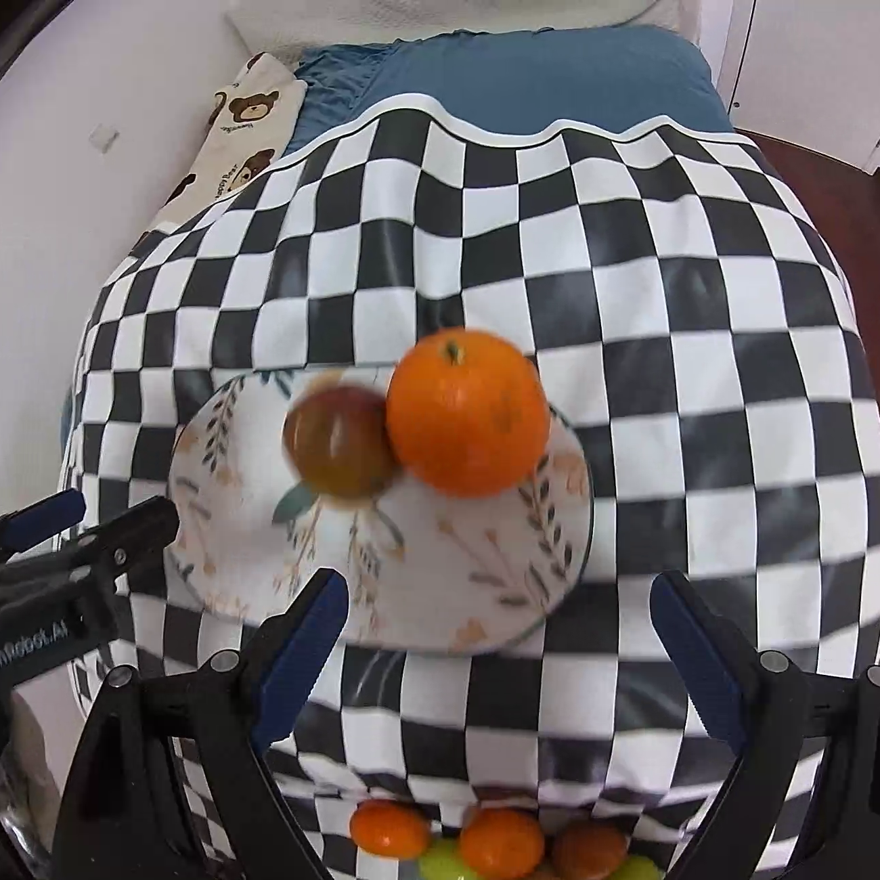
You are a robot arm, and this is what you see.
- If the camera were level and pointing due south, would the checkered cloth located at column 675, row 298 be toward the west or east?
- west
- For the part of the checkered cloth located at column 675, row 298 to be kept by the crop, which half of the frame should be trimmed off, right or left?
- left
